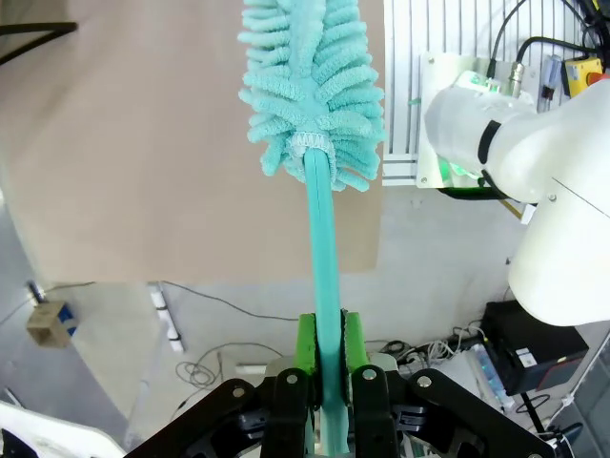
Input: How far away from the viewer does the point at (226, 226) sit?
Output: The camera is 0.473 meters from the point at (226, 226).
Input: How far away from the viewer does the point at (197, 172) sit?
Output: The camera is 0.431 meters from the point at (197, 172).
Input: How far away from the viewer does the teal fluffy duster seen at (310, 86) sit?
Output: The camera is 0.138 meters from the teal fluffy duster seen at (310, 86).
Input: How far away from the viewer does the point at (52, 437) sit?
Output: The camera is 0.922 meters from the point at (52, 437).
Input: How far away from the viewer does the point at (282, 14) sit?
Output: The camera is 0.140 meters from the point at (282, 14).
Input: How far away from the viewer does the point at (178, 403) sit?
Output: The camera is 2.162 meters from the point at (178, 403).
Input: How distant is the point at (197, 172) from the teal fluffy duster seen at (310, 86)?
Output: approx 0.330 meters
